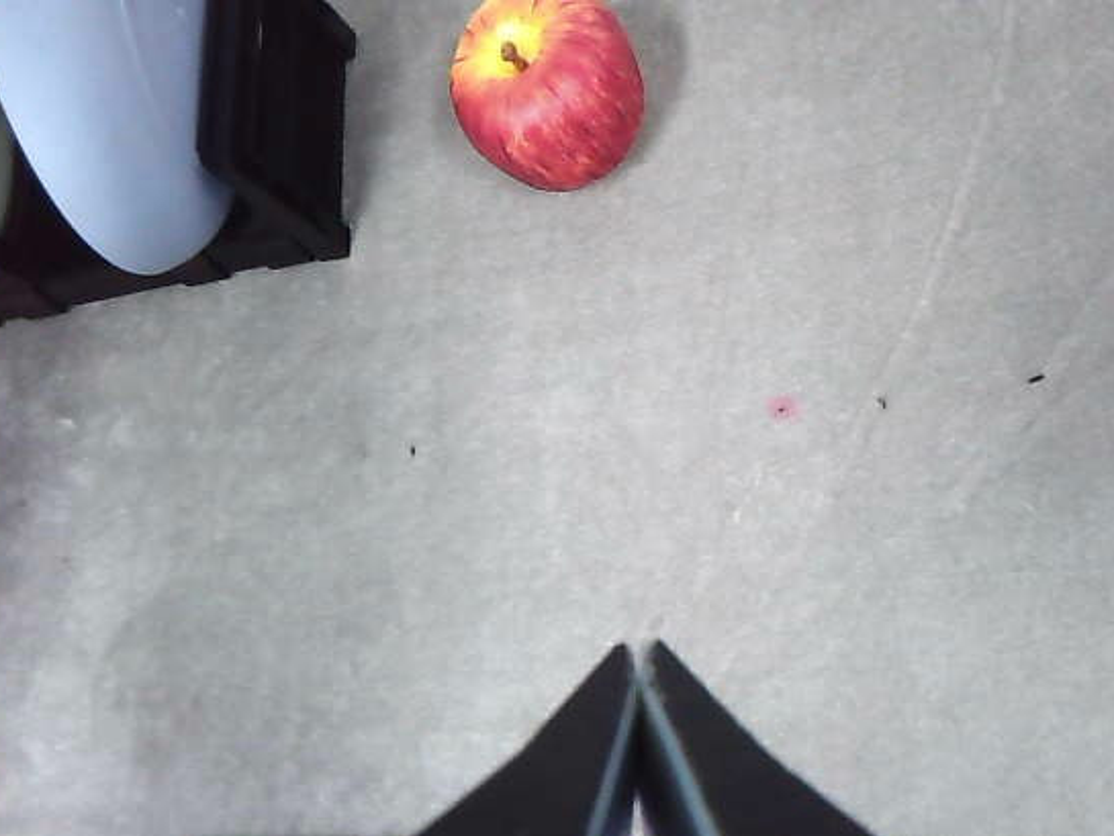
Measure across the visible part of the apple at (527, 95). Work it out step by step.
True size: about 7.5 cm
Endpoints: (452, 95), (642, 95)
Apparent size = 642 - 452 = 190 px
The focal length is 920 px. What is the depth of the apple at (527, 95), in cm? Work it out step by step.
Distance = focal length * true size / apparent size = 920 * 7.5 / 190 = 36.3 cm
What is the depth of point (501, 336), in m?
0.40
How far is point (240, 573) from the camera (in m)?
0.41
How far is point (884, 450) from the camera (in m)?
0.34
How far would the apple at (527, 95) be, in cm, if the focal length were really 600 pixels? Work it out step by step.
Distance = focal length * true size / apparent size = 600 * 7.5 / 190 = 23.7 cm
